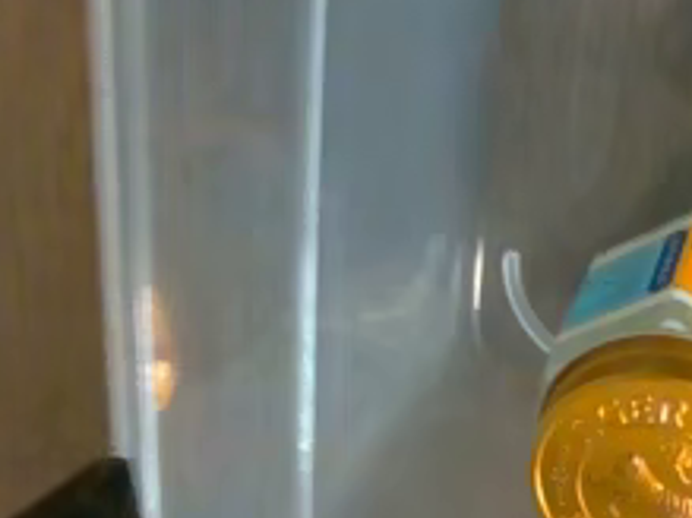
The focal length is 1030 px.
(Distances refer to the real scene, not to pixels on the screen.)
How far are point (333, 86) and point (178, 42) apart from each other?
36 mm

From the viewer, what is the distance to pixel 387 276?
8.63 inches

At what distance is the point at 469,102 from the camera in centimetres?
19.4

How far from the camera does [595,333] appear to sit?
0.16m

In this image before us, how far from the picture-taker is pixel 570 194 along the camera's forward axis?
0.630 feet

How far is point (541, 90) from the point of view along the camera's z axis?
18.6 cm

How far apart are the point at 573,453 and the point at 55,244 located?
0.15m

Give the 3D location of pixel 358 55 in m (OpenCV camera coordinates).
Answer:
(0.003, -0.040, 0.200)

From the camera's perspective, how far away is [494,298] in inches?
8.25

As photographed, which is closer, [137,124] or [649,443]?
[649,443]

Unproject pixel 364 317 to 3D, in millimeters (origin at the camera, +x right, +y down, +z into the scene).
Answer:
(5, 12, 226)

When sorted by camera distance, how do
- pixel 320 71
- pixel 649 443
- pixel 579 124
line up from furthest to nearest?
pixel 320 71
pixel 579 124
pixel 649 443

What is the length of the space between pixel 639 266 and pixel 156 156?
4.45 inches

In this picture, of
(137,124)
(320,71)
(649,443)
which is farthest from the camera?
(137,124)

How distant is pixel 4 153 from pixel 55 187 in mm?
15

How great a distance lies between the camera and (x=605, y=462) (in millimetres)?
150

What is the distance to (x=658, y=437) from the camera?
145mm

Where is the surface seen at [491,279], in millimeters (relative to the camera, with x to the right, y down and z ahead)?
(30, 4, 208)

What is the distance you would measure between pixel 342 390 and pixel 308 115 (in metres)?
0.06

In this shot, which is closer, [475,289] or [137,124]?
[475,289]

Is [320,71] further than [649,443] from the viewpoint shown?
Yes

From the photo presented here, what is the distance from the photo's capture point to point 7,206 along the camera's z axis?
259 mm

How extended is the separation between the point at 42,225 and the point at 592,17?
0.14 m
